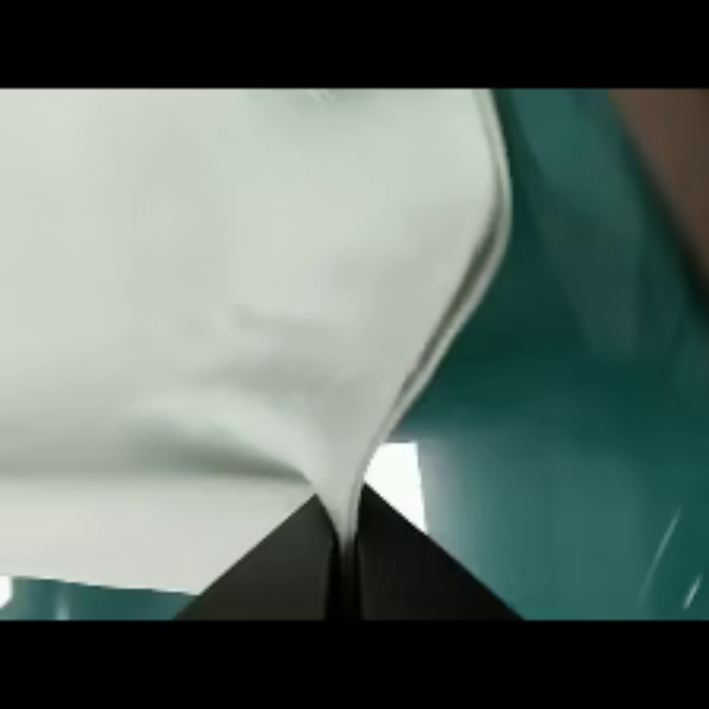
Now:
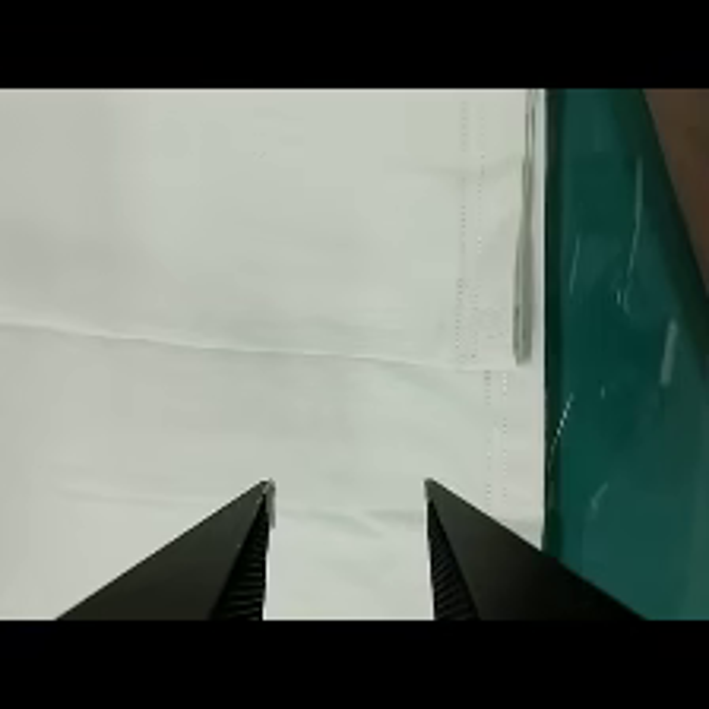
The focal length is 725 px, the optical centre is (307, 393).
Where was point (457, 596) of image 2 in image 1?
on the gripper
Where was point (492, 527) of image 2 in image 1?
on the gripper
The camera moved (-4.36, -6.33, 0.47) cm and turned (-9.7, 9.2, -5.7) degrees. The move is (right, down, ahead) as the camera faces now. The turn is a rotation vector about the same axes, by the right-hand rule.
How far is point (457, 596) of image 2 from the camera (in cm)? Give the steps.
In image 1: it moves with the camera, so can't triangulate
Depth: about 13.8 cm
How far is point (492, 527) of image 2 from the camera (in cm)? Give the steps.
In image 1: it moves with the camera, so can't triangulate
Depth: about 13.8 cm
